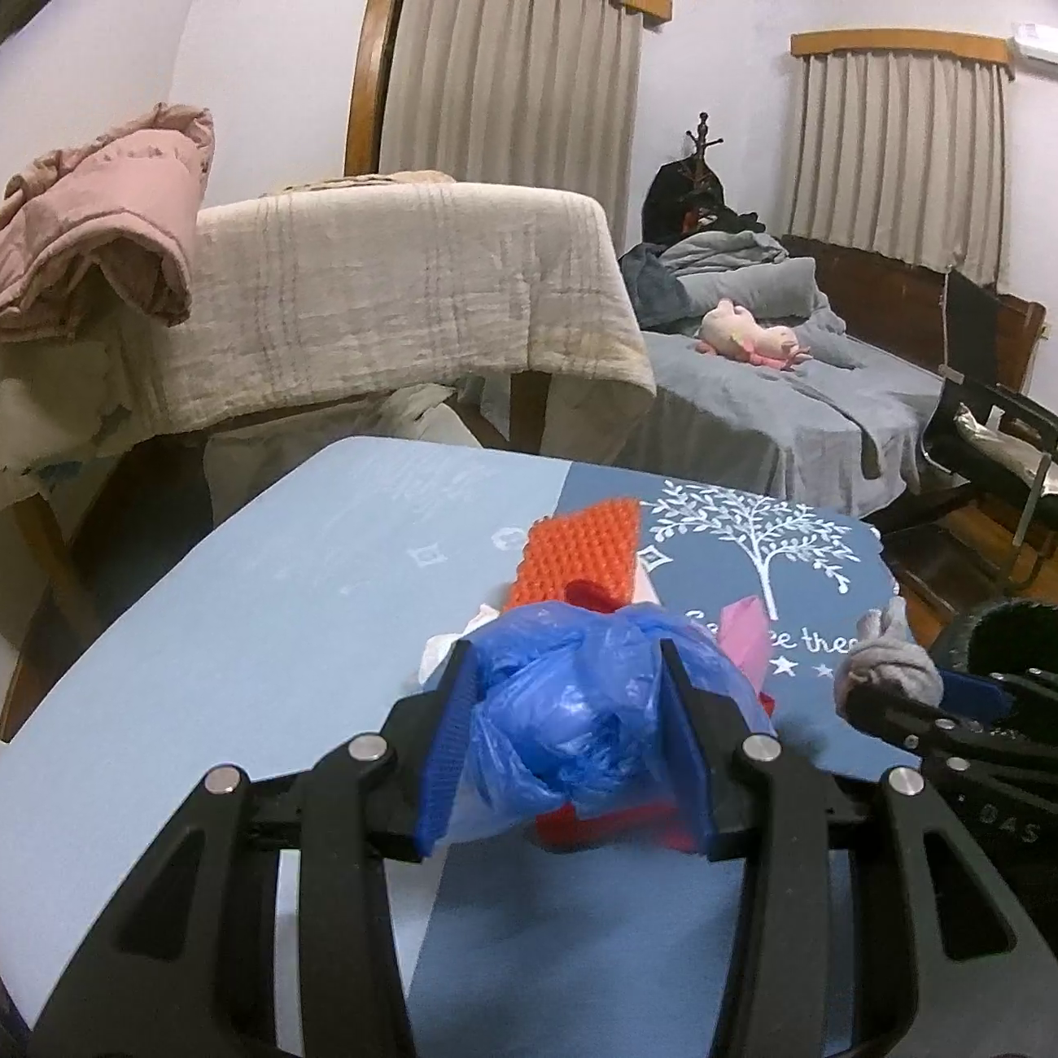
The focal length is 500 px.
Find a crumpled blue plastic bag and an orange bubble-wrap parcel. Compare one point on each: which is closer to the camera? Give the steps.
Crumpled blue plastic bag: pixel (561, 708), depth ≈ 10.9 cm
Orange bubble-wrap parcel: pixel (581, 554), depth ≈ 26.0 cm
Depths: 10.9 < 26.0
Closer to the camera: crumpled blue plastic bag
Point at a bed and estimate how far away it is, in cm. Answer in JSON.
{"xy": [790, 391], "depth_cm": 100.7}
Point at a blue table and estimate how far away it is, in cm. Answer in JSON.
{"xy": [252, 618], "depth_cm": 27.9}
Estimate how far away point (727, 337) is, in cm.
121.8
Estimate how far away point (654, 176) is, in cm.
252.0
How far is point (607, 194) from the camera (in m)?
2.451
